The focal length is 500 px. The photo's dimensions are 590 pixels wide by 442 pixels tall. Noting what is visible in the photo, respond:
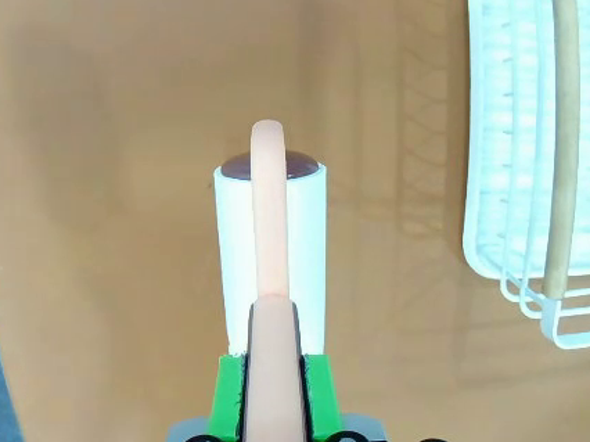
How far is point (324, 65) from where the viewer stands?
1.129 feet

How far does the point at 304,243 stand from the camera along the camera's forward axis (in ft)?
0.614

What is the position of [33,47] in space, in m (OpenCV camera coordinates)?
(-0.188, -0.129, 0.318)

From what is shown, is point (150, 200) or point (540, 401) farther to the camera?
point (540, 401)

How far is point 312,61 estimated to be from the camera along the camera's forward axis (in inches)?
13.48

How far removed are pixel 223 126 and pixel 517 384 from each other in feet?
1.133

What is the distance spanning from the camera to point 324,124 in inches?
13.88

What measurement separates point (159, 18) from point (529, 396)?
45.6 cm

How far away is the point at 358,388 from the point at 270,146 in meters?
0.292

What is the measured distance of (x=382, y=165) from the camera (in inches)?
14.32

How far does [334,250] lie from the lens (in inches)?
14.69

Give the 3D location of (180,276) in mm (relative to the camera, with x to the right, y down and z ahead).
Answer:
(-84, 41, 364)

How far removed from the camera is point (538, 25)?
0.351 metres

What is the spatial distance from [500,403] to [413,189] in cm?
22.7

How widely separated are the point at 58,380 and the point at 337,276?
24.4 centimetres

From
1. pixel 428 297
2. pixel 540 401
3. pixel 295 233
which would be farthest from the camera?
pixel 540 401

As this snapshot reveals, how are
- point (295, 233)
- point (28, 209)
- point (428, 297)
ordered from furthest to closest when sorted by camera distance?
point (428, 297) → point (28, 209) → point (295, 233)

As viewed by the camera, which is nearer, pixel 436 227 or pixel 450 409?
pixel 436 227

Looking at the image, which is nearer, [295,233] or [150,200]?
[295,233]

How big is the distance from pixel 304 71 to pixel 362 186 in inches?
3.65

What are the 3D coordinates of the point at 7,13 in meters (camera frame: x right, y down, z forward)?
(-0.210, -0.158, 0.309)

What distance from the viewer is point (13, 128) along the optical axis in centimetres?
32.9

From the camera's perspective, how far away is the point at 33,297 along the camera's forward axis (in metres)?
0.353
